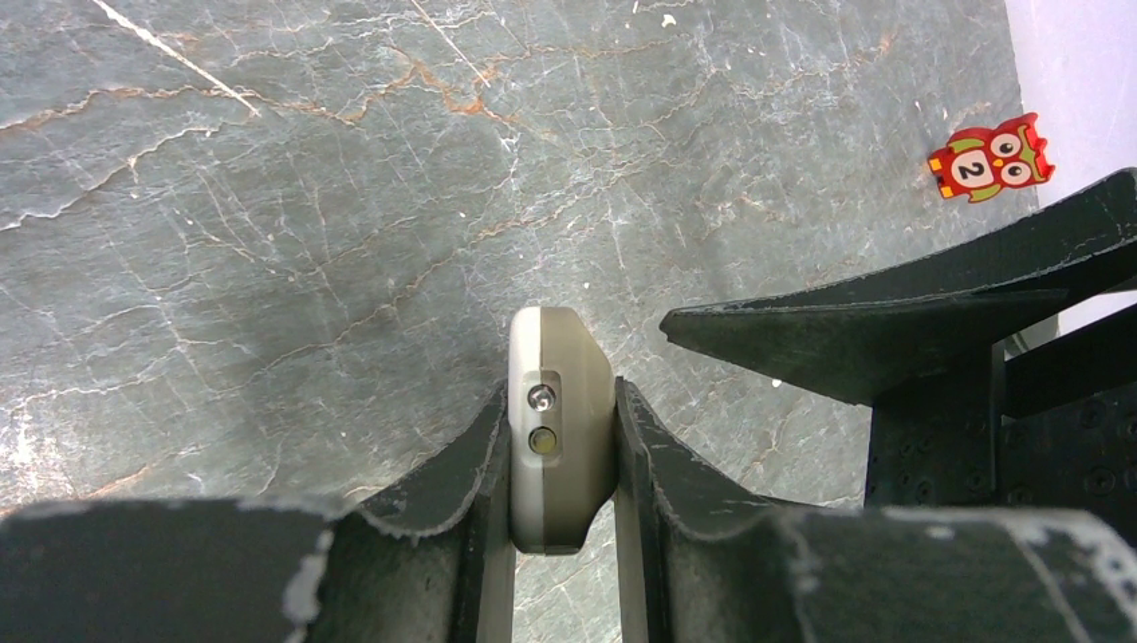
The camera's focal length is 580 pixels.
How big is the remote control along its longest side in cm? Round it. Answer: Approx. 5cm
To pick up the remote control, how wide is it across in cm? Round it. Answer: Approx. 2cm
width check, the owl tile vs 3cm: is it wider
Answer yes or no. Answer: Yes
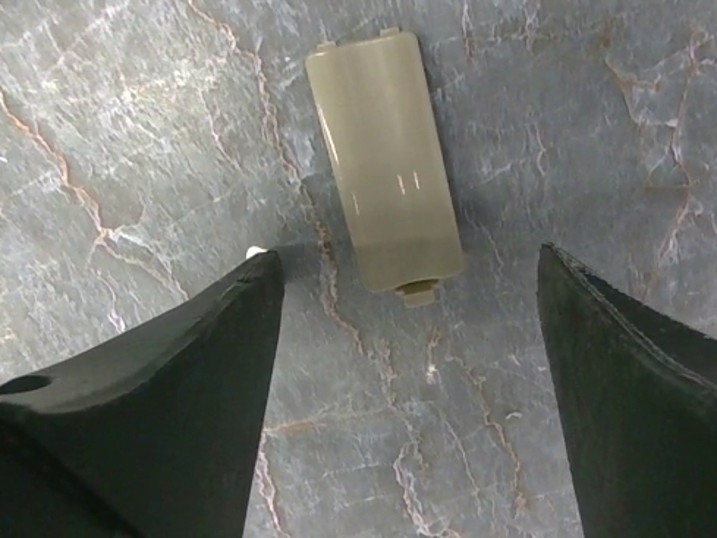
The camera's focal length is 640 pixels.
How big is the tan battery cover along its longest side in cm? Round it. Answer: Approx. 6cm
